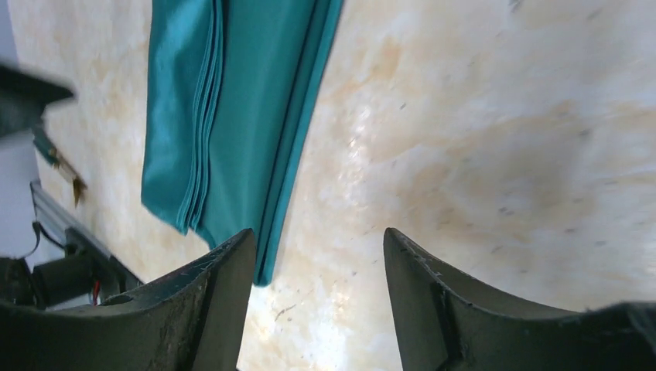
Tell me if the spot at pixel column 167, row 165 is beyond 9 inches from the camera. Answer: yes
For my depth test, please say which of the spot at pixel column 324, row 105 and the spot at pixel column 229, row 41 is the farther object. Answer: the spot at pixel column 229, row 41
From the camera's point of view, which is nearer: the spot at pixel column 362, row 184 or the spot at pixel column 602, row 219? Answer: the spot at pixel column 602, row 219
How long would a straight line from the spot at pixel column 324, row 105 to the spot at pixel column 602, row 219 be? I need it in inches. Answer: 5.4 inches
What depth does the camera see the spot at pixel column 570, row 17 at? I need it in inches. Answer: 4.7 inches
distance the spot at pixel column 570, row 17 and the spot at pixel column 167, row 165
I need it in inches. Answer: 11.3 inches
